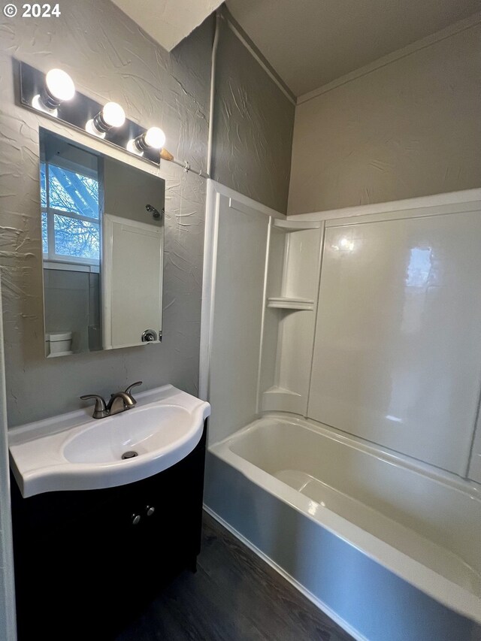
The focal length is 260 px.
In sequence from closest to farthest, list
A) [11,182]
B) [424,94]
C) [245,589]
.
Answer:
[11,182] → [245,589] → [424,94]

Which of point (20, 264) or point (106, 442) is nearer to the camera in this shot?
point (20, 264)

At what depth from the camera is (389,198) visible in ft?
5.20

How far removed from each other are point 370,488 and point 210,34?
2705 mm

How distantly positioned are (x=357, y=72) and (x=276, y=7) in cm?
65

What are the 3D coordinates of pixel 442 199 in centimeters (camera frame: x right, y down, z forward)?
(110, -66, 141)

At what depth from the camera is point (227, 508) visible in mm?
1479

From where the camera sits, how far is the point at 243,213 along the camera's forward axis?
5.20 ft

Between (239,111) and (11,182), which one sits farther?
(239,111)

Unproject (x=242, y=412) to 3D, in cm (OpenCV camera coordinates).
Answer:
(1, 64, 181)

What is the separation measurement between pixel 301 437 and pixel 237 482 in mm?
703

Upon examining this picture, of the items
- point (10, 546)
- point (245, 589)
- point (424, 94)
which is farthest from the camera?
point (424, 94)

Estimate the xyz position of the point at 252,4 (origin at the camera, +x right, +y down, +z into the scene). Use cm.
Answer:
(6, -156, 128)

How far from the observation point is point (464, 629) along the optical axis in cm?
83

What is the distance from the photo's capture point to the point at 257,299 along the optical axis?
179 centimetres

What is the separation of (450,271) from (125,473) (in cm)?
176

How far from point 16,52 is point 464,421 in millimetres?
2400

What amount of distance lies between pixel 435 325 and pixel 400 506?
108 centimetres

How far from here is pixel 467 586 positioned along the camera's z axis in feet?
3.99

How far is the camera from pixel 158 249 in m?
1.22

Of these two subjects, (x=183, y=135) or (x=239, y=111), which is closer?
(x=183, y=135)

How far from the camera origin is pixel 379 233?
1604 millimetres

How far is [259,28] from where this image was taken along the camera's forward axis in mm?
1402
